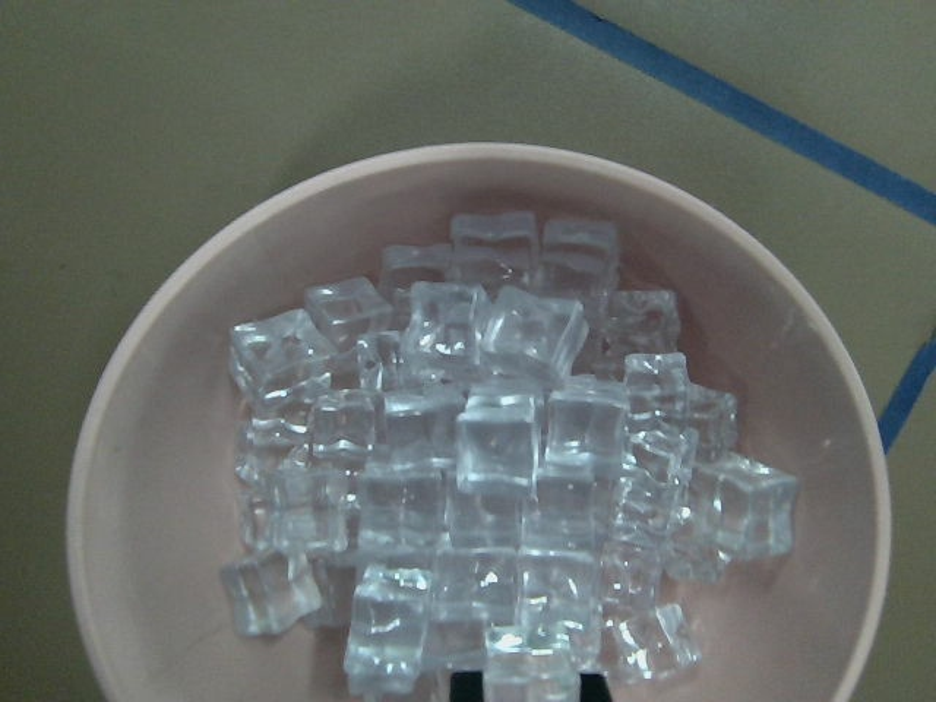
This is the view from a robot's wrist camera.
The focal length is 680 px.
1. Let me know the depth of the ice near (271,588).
21.7 centimeters
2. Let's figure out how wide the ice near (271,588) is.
2.6 centimeters
